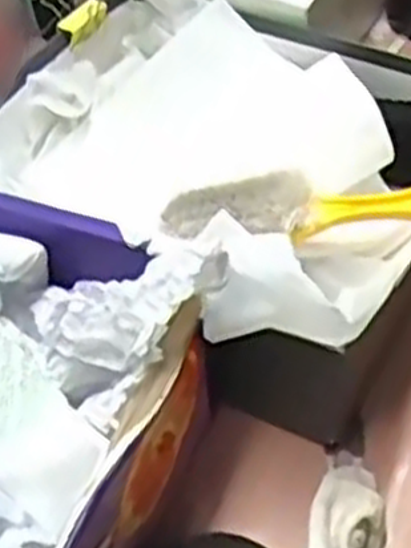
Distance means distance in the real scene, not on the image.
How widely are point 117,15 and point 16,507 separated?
0.43 meters

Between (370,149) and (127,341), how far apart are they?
26.7 cm

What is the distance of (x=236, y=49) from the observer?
731 millimetres

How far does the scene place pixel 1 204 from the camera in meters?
0.55

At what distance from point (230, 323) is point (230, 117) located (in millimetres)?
283

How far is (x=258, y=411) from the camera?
61.6cm

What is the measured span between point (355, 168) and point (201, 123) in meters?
0.14

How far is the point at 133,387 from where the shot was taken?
481mm

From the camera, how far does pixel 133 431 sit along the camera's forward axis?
1.510 ft

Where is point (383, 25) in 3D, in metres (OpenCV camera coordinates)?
(0.153, -0.213, 0.832)

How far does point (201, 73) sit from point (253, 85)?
0.04 meters

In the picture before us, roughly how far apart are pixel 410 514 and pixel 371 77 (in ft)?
0.99

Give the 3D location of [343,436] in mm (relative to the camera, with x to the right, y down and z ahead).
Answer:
(83, 96, 602)

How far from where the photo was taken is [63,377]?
0.51 m

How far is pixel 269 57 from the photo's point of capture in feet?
2.37

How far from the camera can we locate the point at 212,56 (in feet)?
2.43

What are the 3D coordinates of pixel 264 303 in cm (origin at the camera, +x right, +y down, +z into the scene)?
(3.0, 1.5, 50.9)

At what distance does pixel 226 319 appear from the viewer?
0.52 meters
